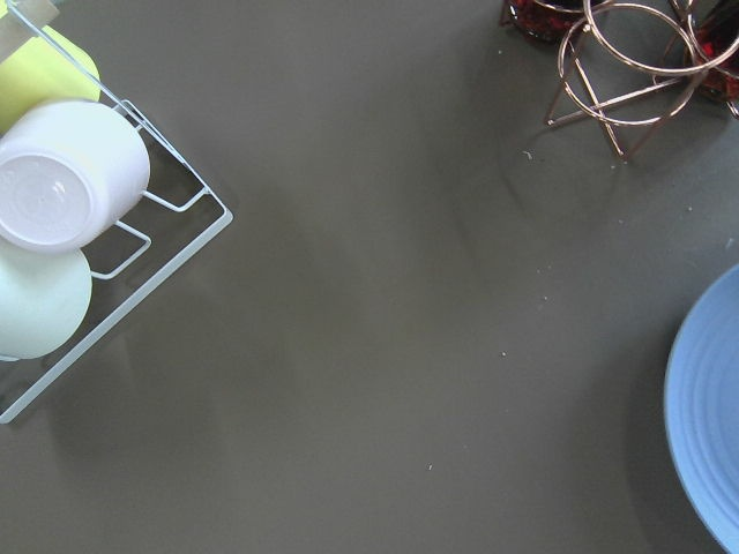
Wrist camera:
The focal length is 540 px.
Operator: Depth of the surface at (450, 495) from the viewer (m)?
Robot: It's about 0.336 m away.
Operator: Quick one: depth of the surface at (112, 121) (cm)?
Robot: Depth: 27.9 cm.
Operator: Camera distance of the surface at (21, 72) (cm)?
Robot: Somewhere near 27.1 cm.
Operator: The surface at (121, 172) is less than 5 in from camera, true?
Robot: no
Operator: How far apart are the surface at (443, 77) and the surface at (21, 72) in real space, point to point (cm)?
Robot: Estimated: 27.0 cm.
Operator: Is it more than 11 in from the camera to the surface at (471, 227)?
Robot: yes
